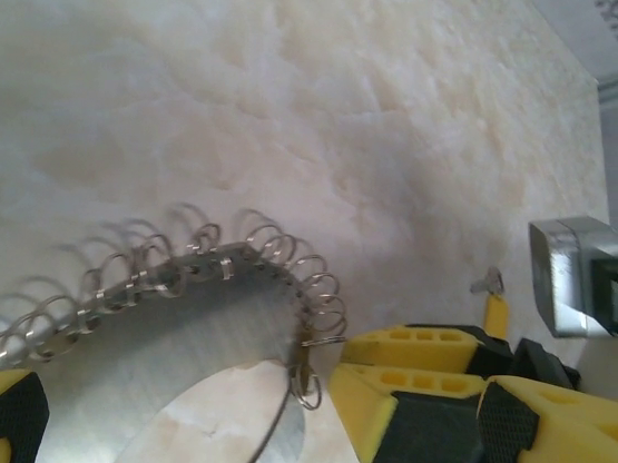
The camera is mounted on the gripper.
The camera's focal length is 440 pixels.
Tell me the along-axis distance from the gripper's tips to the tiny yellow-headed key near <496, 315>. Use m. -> The tiny yellow-headed key near <496, 315> is 0.221 meters ahead.
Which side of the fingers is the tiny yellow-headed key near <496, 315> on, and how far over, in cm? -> For the tiny yellow-headed key near <496, 315>: 19.2 centimeters right.
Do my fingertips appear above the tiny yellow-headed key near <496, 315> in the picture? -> No.
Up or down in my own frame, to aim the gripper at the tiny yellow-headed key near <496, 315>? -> In the gripper's own frame, the vertical direction toward the tiny yellow-headed key near <496, 315> is down.
